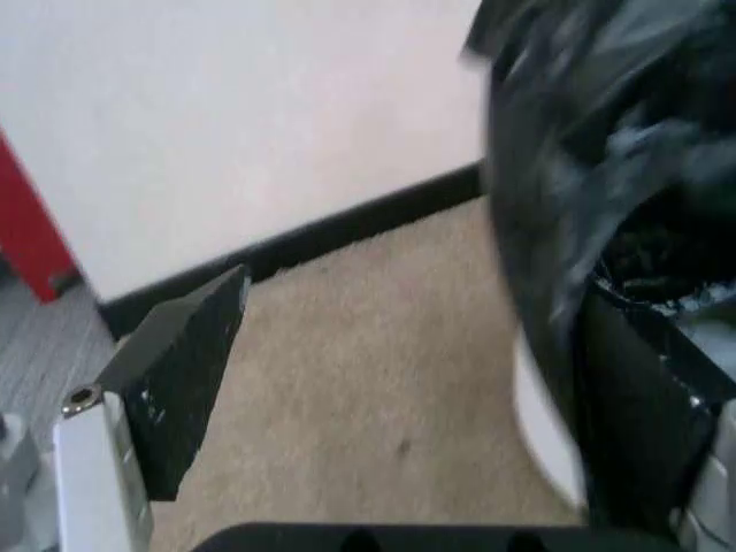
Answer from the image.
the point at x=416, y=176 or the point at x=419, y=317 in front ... the point at x=419, y=317
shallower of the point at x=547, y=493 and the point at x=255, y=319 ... the point at x=547, y=493
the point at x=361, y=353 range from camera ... 49.1 cm
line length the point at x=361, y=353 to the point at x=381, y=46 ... 31.5 cm
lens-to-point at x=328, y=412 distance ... 44.2 cm
